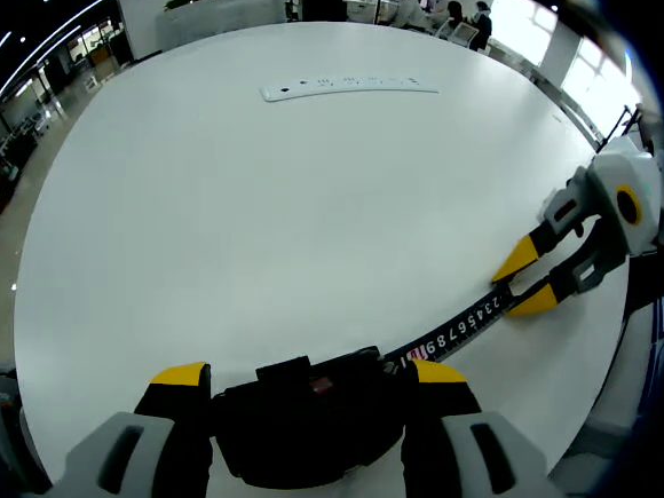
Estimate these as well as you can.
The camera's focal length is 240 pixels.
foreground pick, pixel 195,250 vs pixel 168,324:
Pixel 168,324
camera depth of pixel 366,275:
7 in
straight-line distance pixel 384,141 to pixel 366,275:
6 in
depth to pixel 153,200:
7 in
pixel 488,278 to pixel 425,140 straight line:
7 in
